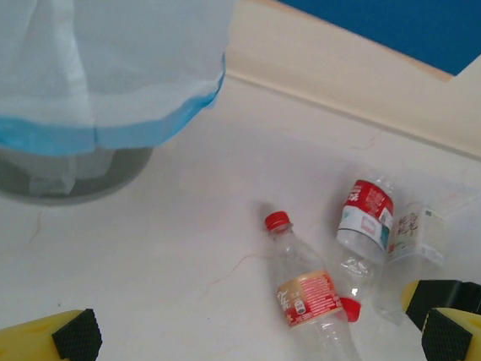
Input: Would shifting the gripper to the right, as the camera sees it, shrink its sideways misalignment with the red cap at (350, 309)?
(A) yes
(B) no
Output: A
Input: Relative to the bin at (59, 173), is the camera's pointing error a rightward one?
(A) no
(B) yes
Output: B
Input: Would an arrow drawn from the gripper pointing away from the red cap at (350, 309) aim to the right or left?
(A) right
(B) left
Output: B
